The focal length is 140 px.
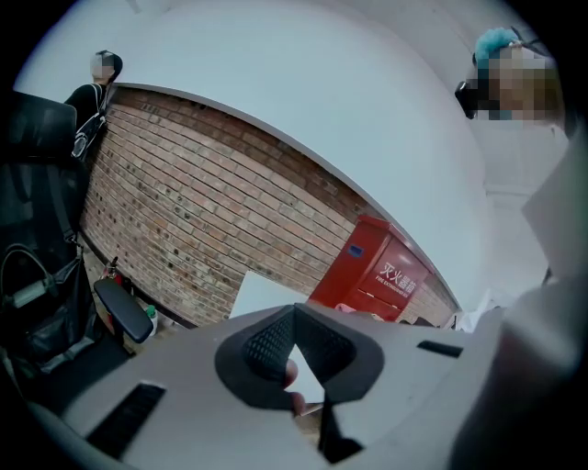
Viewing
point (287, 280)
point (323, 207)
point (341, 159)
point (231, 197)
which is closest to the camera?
point (341, 159)

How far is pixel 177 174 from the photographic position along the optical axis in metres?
0.611

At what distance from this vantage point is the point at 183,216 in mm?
664

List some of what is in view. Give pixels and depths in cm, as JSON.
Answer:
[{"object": "box", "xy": [372, 271], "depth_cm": 38.8}]

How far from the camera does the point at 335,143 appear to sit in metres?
0.556

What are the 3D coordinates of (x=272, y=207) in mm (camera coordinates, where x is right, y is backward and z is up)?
(-110, -720, 153)

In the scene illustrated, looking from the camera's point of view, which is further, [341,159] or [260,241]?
[260,241]

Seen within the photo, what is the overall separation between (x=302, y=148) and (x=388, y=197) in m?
0.510

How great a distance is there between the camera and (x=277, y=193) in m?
0.707

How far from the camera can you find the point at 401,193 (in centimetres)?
65.2

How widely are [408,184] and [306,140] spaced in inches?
24.90

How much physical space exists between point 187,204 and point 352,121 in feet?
3.160

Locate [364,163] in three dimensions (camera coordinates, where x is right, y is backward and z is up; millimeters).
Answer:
(347, -591, 353)

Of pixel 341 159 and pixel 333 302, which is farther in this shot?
pixel 341 159

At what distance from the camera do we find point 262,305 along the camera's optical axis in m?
0.568

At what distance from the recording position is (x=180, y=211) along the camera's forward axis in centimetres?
65.6

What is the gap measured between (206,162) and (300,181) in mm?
523

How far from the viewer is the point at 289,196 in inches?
28.32
